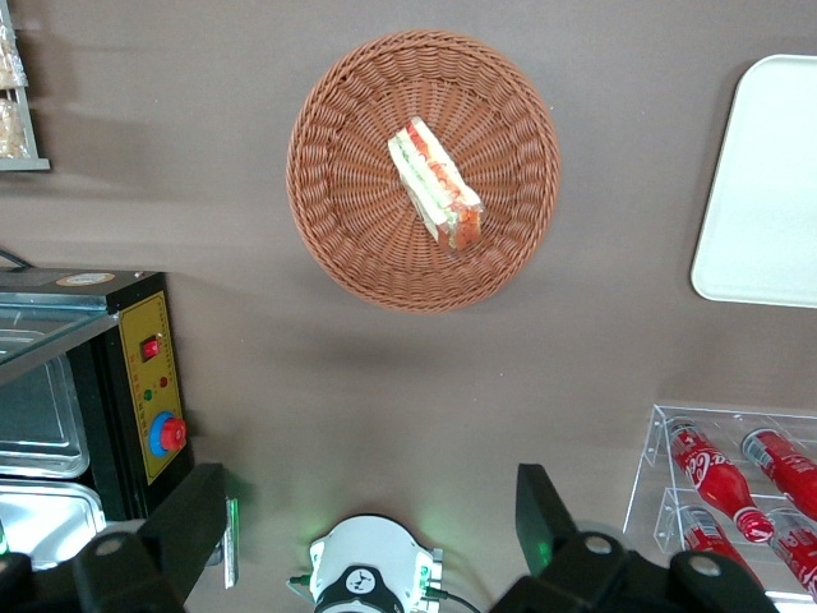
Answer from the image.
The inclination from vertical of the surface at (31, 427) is 89°.
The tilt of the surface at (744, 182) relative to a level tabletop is 2°.
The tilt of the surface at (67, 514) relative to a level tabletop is 2°.
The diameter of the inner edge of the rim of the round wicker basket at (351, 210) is 0.275 meters.
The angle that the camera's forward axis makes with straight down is 18°.
